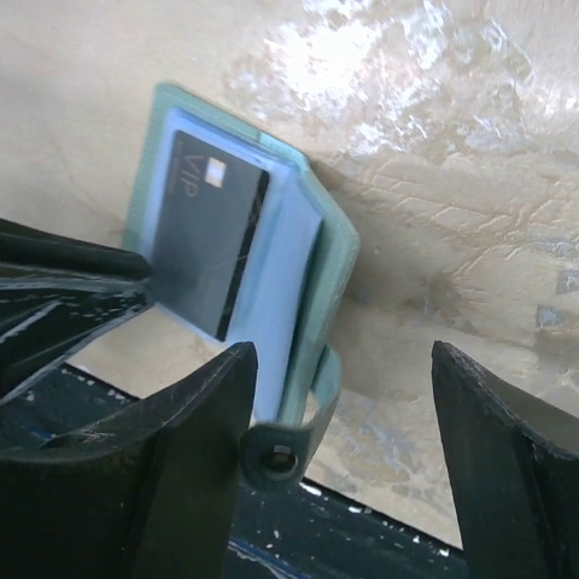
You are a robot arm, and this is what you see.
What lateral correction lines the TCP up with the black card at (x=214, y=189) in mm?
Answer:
Looks like 57 mm left.
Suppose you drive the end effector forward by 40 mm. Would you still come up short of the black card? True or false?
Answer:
true
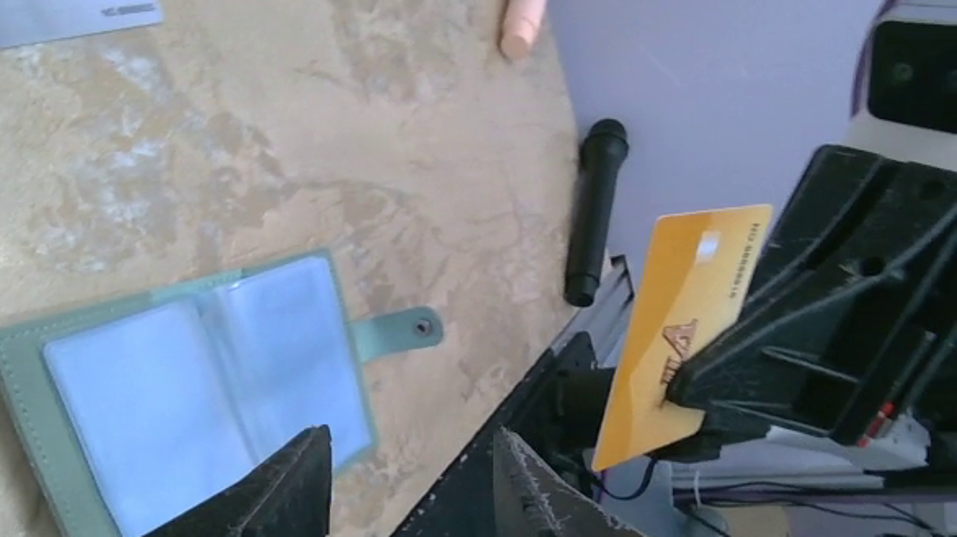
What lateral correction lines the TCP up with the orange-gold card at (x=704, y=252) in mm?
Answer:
Looks like 83 mm right.
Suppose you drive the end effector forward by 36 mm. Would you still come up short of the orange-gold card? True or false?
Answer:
true
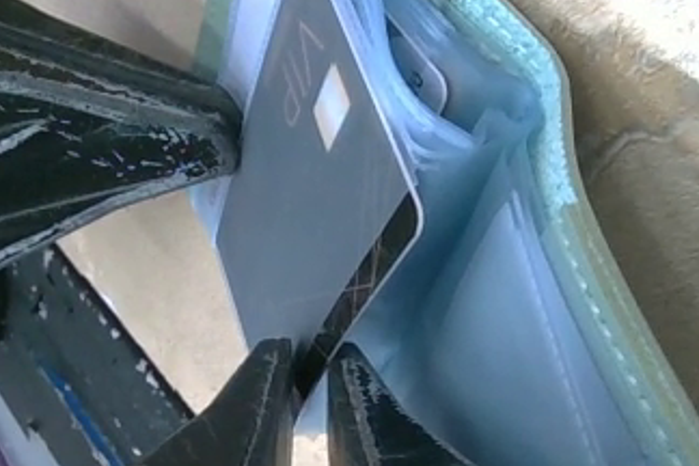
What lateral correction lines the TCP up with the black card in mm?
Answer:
Looks like 2 mm right.
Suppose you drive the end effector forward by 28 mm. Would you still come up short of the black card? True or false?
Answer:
false
